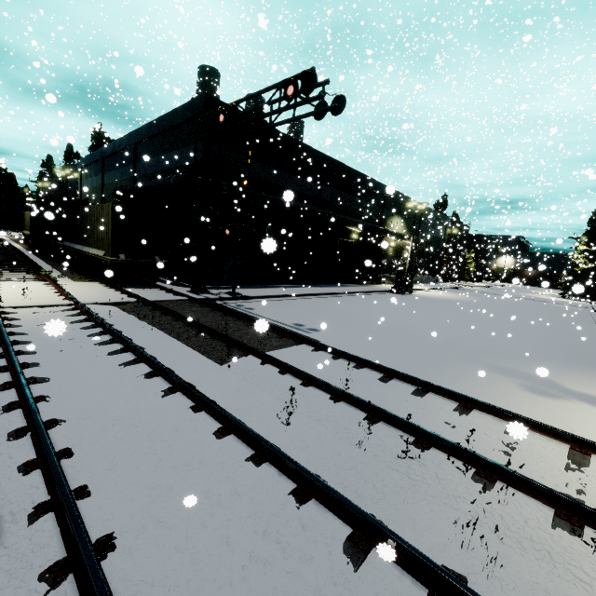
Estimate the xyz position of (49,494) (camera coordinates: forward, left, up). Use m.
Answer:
(3.12, 2.60, -2.06)

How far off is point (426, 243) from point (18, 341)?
46.7 m

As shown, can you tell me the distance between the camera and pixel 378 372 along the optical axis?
766cm

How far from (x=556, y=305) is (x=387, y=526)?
43.6 m

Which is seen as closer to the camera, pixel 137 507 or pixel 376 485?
pixel 137 507

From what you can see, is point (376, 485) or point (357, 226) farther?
point (357, 226)

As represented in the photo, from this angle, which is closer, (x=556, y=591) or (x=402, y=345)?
(x=556, y=591)

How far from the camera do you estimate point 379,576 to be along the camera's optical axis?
8.75ft

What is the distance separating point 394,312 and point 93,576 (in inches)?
696

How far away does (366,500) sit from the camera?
3480mm

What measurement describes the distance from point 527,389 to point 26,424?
424 inches

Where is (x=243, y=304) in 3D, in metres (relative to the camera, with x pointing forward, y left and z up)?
(15.71, 2.87, -0.32)

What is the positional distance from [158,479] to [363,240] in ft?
101

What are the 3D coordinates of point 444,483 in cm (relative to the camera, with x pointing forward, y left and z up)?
(398, -196, -248)

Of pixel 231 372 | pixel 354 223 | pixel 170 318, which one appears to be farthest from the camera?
pixel 354 223

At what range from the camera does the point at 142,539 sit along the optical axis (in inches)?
109

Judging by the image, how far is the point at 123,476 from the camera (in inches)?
138

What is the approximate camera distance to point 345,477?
3824mm

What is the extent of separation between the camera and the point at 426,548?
2.96 meters

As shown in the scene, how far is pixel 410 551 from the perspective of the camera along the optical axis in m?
2.73

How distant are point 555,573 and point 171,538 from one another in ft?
12.5

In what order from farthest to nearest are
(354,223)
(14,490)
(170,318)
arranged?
(354,223) → (170,318) → (14,490)

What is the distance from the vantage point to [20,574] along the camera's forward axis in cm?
243
